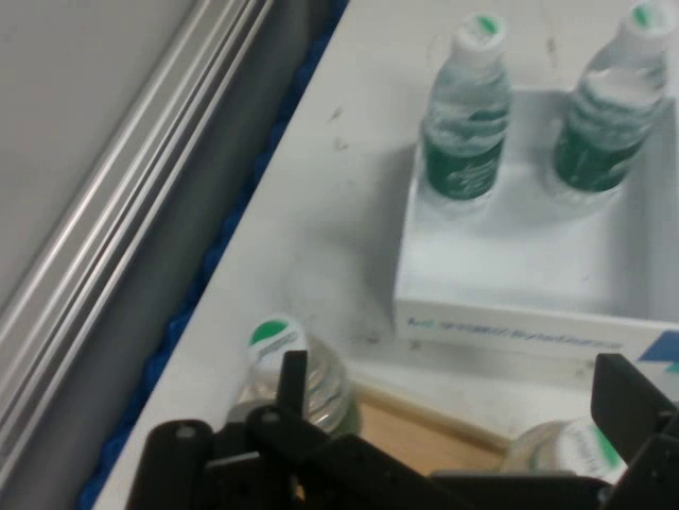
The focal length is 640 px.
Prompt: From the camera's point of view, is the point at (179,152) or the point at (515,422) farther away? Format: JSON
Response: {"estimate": "point at (179,152)"}

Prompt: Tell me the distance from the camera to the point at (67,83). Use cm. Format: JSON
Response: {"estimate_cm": 63.3}

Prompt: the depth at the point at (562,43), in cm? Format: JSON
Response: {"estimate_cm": 63.8}

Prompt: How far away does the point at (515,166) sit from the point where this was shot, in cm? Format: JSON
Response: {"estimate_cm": 57.8}

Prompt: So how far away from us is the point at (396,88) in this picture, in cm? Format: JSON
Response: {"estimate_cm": 63.7}

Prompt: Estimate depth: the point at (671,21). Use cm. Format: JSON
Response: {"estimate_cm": 39.3}

